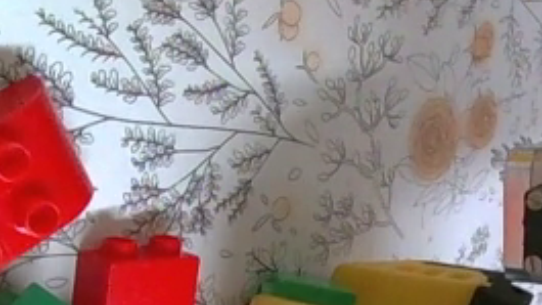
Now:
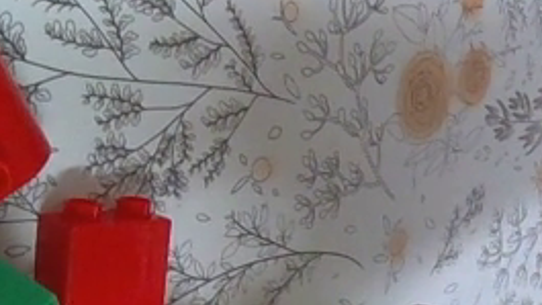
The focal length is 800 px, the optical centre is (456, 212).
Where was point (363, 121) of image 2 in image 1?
[376, 164]
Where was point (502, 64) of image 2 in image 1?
[507, 110]
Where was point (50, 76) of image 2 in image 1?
[93, 121]
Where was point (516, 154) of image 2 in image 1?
hidden
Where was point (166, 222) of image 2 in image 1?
[194, 258]
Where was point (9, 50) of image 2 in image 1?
[58, 97]
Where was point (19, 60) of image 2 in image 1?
[67, 106]
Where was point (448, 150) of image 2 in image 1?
[456, 191]
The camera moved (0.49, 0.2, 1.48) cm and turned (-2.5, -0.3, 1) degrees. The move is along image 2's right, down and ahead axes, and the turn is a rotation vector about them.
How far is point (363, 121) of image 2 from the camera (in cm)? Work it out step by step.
In image 1: (376, 164)
Lens distortion: small
With the camera's turn undone = (376, 164) rotated by (2.5, 0.3, -1) degrees = (379, 130)
Parallax in x = 379 - 363 = 16 px
Pixels from centre = 379 - 456 = -77 px
Depth = (focal length * move right - pixels from centre * move ahead) / parallax = (800 * 0.49 - (-77) * 1.48) / 16 = (392 - (-113.96)) / 16 = 505.96 / 16 = 31.6 cm
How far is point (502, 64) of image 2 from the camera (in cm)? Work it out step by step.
In image 1: (507, 110)
Lens distortion: small
With the camera's turn undone = (507, 110) rotated by (2.5, 0.3, -1) degrees = (509, 73)
Parallax in y = 73 - 64 = 9 px, too small to triangulate
Depth by eye ≈ 39.8 cm
